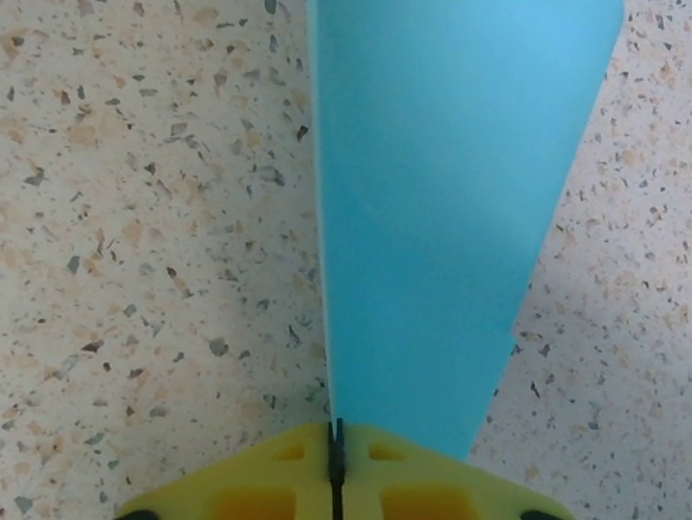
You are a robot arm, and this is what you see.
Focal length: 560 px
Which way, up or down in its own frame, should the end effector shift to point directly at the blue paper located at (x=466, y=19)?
Up

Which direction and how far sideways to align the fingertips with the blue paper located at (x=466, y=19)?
Right by 3.2 cm

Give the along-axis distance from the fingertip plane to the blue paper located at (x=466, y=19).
8.1 cm

